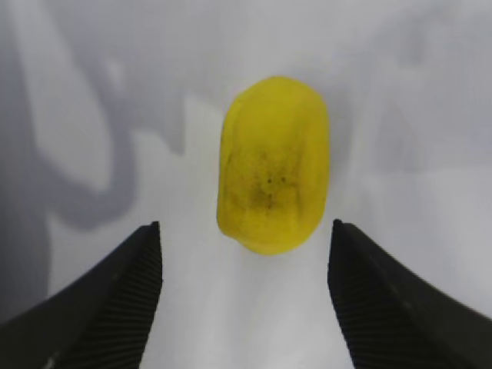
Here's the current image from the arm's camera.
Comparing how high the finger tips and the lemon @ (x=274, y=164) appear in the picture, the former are lower.
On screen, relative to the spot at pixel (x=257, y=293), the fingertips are higher.
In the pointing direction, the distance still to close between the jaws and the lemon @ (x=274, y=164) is 2.1 centimeters.
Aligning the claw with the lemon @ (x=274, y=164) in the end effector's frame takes 1.1 centimeters right and 2.1 centimeters up.
